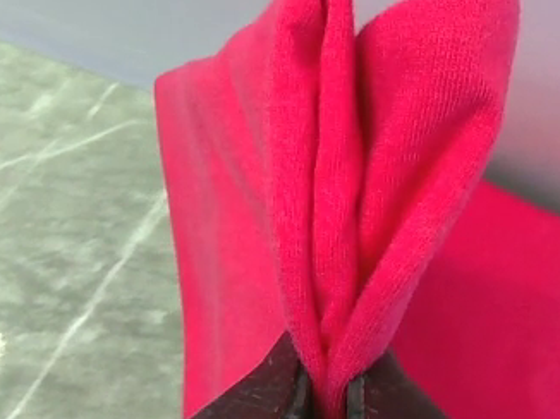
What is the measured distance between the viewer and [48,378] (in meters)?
0.388

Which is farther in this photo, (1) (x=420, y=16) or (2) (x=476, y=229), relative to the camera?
(2) (x=476, y=229)

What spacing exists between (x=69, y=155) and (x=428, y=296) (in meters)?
0.228

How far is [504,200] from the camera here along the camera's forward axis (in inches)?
15.53

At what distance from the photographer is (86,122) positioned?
0.428 m

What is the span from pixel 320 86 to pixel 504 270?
291 millimetres

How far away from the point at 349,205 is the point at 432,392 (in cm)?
25.2

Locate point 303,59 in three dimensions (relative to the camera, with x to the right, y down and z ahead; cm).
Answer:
(0.4, -2.7, 12.2)

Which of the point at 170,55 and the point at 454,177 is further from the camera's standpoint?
the point at 170,55

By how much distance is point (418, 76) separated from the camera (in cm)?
11.2

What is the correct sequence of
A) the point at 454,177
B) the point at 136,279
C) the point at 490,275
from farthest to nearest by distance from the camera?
the point at 136,279 → the point at 490,275 → the point at 454,177

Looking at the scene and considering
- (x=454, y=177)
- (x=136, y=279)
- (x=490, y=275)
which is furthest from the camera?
(x=136, y=279)

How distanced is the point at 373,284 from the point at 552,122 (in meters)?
0.274

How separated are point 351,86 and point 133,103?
0.337 meters

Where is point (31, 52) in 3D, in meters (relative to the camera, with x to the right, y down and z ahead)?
(-0.149, -0.095, 0.433)

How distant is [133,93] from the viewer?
43.8cm

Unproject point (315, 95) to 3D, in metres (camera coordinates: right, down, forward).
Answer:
(0.006, -0.020, 0.120)

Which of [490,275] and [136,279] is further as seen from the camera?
[136,279]

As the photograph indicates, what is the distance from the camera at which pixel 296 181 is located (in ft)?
0.375

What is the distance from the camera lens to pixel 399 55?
11.6 cm

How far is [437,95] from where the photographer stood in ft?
0.359

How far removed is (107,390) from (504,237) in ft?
0.804

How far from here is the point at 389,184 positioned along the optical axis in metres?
0.112
